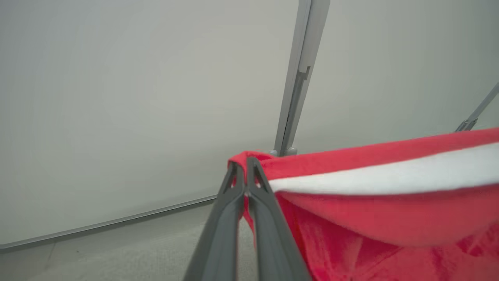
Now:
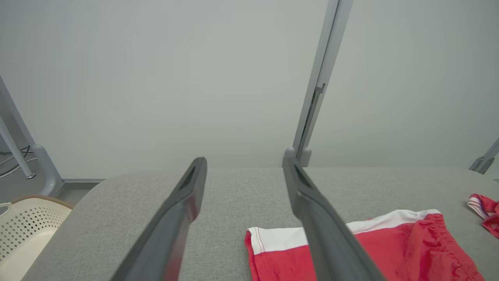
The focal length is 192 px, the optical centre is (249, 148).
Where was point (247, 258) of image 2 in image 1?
out of view
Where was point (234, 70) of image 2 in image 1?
[172, 64]
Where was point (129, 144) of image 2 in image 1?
[41, 198]
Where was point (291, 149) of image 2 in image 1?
[273, 152]
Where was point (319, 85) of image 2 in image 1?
[303, 69]
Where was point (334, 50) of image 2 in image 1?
[320, 14]
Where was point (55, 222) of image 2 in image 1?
out of view
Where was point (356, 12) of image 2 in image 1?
out of view
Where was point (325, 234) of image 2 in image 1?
on the gripper
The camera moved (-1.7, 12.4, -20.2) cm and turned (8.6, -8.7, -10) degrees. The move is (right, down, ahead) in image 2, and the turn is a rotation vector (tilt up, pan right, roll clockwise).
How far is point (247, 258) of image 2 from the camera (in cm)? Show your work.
In image 1: out of view, so can't triangulate
Estimated depth ~ 26.9 cm
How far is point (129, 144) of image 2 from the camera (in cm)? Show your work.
In image 1: (41, 198)
Lens distortion: too large to triangulate
Estimated depth ~ 71.5 cm
